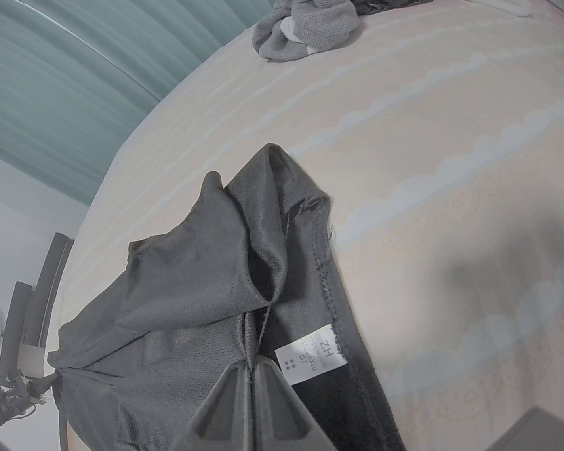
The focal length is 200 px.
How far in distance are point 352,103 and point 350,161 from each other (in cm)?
6.5

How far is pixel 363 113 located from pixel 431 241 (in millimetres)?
106

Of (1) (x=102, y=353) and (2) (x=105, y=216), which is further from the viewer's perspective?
(2) (x=105, y=216)

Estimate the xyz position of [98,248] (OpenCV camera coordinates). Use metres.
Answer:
(-0.406, 0.038, 0.344)

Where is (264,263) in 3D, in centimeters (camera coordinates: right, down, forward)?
(-0.8, 1.9, 10.2)

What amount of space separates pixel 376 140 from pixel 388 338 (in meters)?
0.114

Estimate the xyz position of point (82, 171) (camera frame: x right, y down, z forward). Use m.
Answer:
(-1.939, -0.626, 1.449)

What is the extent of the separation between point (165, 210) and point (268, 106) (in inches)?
6.63

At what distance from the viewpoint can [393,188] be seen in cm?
10.7

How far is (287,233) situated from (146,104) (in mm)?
1744

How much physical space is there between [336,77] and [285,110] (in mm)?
62

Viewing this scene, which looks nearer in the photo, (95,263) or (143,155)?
(95,263)

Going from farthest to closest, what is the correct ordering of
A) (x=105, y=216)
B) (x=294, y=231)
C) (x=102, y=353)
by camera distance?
(x=105, y=216) → (x=102, y=353) → (x=294, y=231)

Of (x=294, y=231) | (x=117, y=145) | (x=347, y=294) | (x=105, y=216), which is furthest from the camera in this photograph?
(x=117, y=145)

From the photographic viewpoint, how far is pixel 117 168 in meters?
0.678

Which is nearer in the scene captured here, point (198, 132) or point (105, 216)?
point (198, 132)

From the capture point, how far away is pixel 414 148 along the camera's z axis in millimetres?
112

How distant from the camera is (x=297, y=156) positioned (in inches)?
6.05

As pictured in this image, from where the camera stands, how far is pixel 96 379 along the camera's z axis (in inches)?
5.41

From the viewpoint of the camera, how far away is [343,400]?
66mm

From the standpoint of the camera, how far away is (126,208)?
327mm

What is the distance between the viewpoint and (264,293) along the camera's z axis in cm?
9.7

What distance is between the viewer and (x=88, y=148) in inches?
51.58
